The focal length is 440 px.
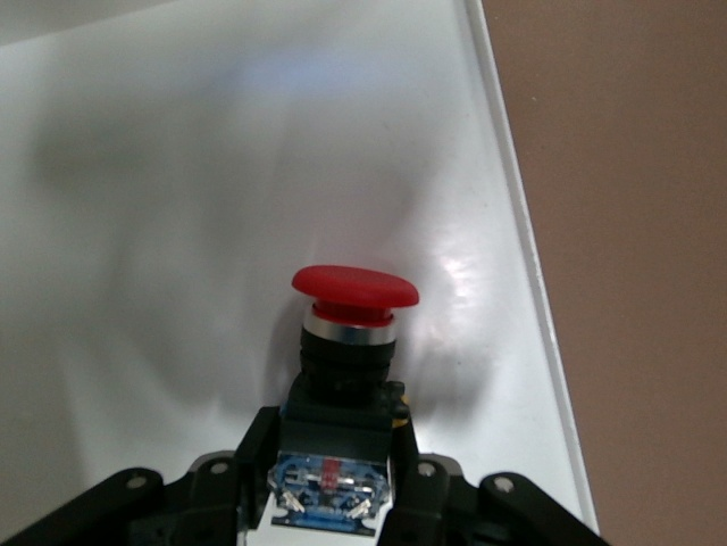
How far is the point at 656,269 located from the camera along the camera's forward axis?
29.1cm

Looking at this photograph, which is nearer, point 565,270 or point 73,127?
point 73,127

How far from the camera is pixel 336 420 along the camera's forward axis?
130mm

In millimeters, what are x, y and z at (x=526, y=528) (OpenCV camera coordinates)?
(35, 55, 94)

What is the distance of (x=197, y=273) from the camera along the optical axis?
15.6 cm

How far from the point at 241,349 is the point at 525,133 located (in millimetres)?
229

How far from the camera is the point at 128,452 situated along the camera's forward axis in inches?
6.36

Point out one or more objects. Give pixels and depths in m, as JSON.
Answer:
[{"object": "button", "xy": [354, 299], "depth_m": 0.129}]

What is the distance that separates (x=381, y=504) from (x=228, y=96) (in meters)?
0.143

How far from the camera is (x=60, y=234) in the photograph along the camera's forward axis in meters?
0.156

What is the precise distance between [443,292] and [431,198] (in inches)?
1.29

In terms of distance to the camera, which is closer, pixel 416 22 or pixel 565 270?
pixel 416 22

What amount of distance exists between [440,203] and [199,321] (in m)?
0.095

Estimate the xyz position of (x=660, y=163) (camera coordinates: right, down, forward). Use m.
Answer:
(0.193, -0.073, 0.285)

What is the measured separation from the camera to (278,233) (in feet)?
0.506

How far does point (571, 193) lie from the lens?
28.8cm

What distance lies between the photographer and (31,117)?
152 millimetres

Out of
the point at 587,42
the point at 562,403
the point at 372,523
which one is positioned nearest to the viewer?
the point at 372,523
